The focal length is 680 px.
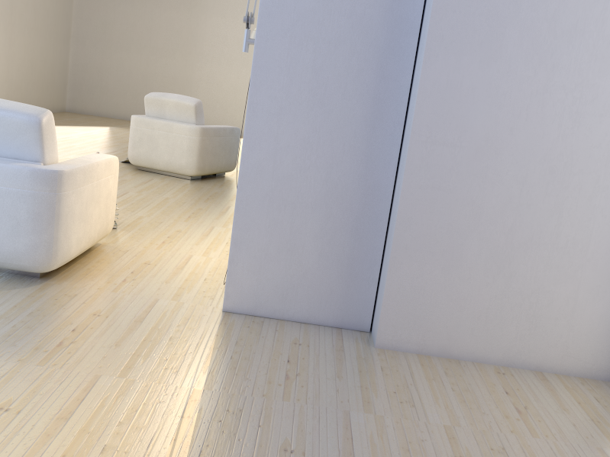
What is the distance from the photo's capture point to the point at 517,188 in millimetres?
2918

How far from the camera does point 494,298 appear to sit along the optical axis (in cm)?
302

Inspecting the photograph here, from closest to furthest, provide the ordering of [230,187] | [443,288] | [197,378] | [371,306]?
[197,378], [443,288], [371,306], [230,187]

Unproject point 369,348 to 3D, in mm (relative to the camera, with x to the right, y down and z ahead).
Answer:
(291, 539, 3064)

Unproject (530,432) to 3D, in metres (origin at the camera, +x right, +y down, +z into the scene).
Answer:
(0.81, 0.73, 2.48)

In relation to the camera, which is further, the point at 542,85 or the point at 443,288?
the point at 443,288

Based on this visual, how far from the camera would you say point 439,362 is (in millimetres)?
3013

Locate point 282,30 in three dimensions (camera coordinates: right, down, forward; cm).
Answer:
(-10, -88, 299)

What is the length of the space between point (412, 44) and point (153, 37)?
11.1m

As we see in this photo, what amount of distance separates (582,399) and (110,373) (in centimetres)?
190

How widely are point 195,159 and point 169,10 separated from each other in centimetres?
716

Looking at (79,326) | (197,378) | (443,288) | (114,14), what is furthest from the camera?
(114,14)

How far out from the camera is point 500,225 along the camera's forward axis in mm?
2952

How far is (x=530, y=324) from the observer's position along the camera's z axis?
9.97 ft

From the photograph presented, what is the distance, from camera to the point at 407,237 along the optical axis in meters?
2.97

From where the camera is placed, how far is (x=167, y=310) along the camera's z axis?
10.4ft

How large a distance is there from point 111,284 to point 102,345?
78 cm

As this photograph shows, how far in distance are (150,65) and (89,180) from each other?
1030cm

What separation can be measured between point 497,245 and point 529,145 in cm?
45

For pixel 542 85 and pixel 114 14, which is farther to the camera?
pixel 114 14

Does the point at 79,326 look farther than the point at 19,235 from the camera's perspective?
No

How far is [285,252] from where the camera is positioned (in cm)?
319

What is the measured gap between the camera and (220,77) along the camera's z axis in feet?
43.4
